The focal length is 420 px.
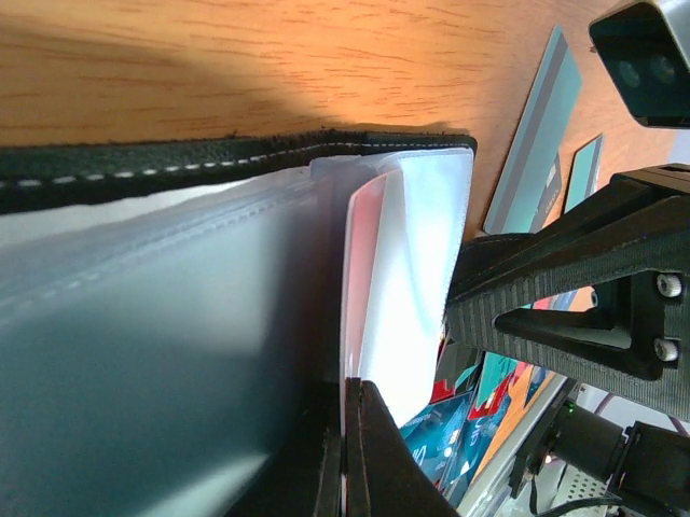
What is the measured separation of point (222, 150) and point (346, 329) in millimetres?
49

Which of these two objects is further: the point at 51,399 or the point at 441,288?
the point at 441,288

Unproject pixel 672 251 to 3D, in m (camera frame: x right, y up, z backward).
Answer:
(0.088, 0.001, -0.112)

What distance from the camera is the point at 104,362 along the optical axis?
6.8 cm

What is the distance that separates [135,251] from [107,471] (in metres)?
0.040

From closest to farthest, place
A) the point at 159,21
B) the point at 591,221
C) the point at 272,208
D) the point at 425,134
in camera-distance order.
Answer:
1. the point at 159,21
2. the point at 272,208
3. the point at 425,134
4. the point at 591,221

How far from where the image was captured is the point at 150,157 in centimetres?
6.7

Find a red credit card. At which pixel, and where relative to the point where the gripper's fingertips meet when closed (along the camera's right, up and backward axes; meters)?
(366, 252), offset (0.005, 0.034, -0.007)

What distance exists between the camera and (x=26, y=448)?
0.207ft

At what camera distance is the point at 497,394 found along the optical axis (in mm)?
259

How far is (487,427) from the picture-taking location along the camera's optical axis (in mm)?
274

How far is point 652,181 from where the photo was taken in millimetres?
142

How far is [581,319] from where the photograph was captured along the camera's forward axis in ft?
0.521

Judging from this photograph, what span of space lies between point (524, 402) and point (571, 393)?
6.78 inches

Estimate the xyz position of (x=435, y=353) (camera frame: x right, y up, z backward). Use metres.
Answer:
(0.033, -0.035, -0.150)

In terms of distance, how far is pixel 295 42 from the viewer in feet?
0.264

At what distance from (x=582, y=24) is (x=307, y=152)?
16.6 centimetres

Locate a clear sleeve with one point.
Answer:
(426,280)

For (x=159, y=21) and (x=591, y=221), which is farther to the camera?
(x=591, y=221)
